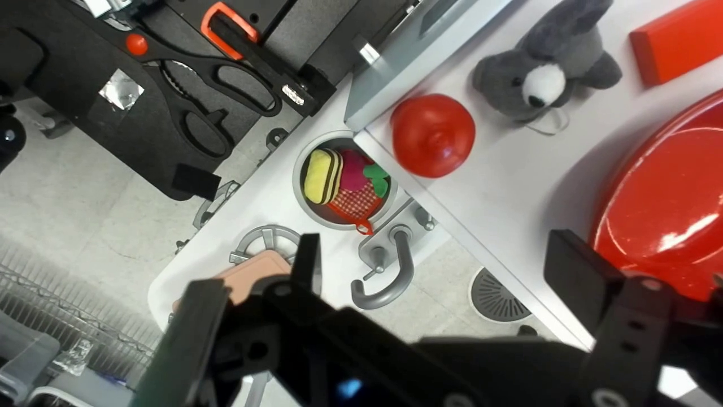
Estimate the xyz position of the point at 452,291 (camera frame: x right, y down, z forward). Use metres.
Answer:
(0.268, 0.260, 1.214)

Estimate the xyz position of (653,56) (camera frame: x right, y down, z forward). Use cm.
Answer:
(14.3, -7.2, 20.3)

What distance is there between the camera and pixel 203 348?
90 millimetres

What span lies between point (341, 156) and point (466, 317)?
0.812m

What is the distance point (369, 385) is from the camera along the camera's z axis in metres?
0.079

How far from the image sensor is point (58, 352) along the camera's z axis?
3.836 feet

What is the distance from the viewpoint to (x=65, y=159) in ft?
3.693

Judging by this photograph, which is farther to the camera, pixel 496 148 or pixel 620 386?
pixel 496 148

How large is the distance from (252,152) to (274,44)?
76.6 cm

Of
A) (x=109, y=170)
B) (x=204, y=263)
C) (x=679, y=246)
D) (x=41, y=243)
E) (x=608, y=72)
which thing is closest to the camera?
(x=608, y=72)

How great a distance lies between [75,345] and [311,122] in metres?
1.073

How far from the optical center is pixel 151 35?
0.328m

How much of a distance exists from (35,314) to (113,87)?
3.921 feet

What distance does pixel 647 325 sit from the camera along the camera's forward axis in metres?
0.091

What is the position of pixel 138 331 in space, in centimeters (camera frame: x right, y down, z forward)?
(-70.5, 40.8, 131.8)

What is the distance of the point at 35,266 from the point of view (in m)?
1.240

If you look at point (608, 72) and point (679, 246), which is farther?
point (679, 246)

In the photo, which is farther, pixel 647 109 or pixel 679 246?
pixel 679 246

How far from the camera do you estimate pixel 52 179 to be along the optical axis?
1148 mm

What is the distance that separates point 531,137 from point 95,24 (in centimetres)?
33.6

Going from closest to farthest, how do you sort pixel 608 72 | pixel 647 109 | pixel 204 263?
pixel 608 72 < pixel 647 109 < pixel 204 263

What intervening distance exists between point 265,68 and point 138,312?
1.257 meters

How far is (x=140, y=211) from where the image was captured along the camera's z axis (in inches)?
46.34
